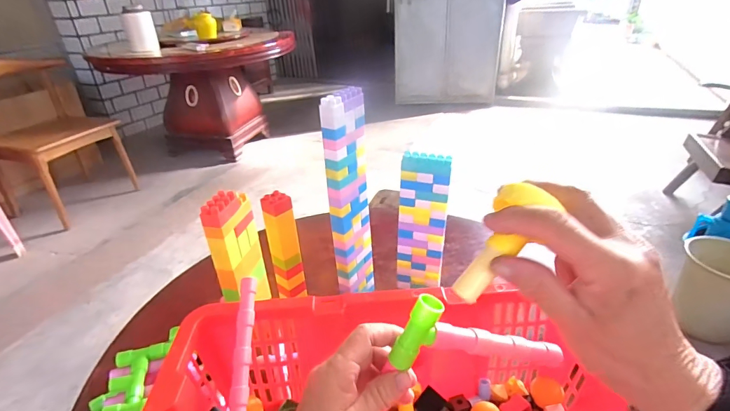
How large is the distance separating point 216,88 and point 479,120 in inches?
61.66

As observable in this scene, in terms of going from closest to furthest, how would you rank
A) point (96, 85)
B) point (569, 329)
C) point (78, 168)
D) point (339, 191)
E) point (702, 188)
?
point (569, 329) < point (339, 191) < point (702, 188) < point (78, 168) < point (96, 85)

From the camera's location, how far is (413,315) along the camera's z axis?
27.6cm

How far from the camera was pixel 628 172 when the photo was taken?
1.892 m

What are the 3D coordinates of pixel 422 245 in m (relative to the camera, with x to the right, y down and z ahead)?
(0.089, 0.062, 0.609)

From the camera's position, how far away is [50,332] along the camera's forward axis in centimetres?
123.2

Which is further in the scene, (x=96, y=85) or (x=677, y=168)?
(x=96, y=85)

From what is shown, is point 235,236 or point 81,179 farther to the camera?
point 81,179

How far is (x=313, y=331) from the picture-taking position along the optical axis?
0.455 meters

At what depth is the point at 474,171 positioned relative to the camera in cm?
227.8

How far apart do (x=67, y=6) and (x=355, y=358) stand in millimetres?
2757

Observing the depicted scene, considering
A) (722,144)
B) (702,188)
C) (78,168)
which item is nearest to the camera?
(722,144)

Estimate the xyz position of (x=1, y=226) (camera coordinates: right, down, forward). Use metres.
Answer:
(-1.408, 0.080, 1.518)

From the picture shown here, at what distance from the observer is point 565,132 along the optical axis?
2113 mm

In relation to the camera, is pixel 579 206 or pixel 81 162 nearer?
pixel 579 206

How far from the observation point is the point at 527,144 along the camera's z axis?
2239 mm

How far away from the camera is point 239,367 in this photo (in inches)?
15.83

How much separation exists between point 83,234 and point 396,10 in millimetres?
2203

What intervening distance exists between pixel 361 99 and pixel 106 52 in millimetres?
2514

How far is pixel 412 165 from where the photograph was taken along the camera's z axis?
0.540 meters

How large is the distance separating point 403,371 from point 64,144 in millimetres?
1954

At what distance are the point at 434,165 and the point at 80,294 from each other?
1602 mm

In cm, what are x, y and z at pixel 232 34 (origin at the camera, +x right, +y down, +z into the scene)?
(-74.2, -96.2, 220.0)
